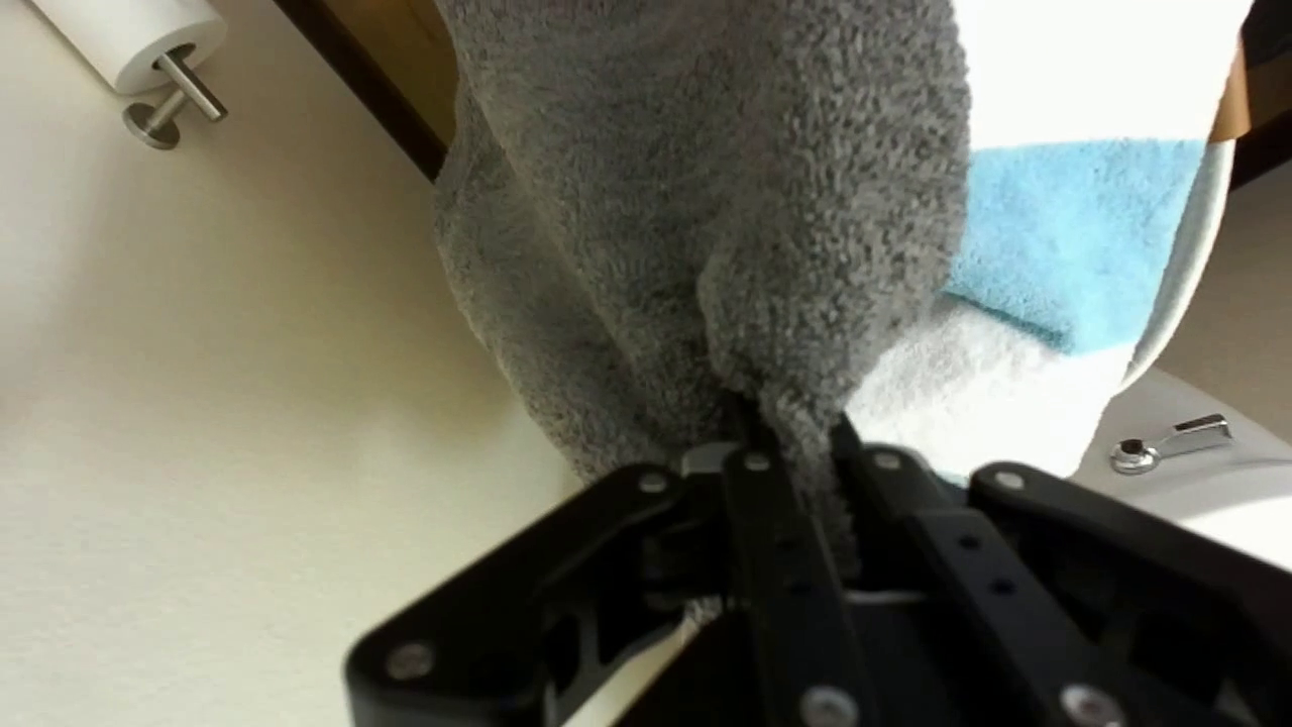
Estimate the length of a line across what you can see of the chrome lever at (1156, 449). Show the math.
Physical size ≈ 8.5 cm
Opposite edges: (1112, 463), (1229, 427)
Size in pixels = √((1229 - 1112)² + (463 - 427)²) = 122 px
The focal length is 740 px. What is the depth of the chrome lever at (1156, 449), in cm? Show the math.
Distance from the camera = focal length · physical size / size in pixels = 740 · 8.5 / 122 = 51.6 cm
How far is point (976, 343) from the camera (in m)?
0.33
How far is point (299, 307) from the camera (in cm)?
77.3
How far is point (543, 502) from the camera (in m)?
0.96
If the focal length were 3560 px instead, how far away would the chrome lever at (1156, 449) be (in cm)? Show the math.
Distance from the camera = focal length · physical size / size in pixels = 3560 · 8.5 / 122 = 248.0 cm
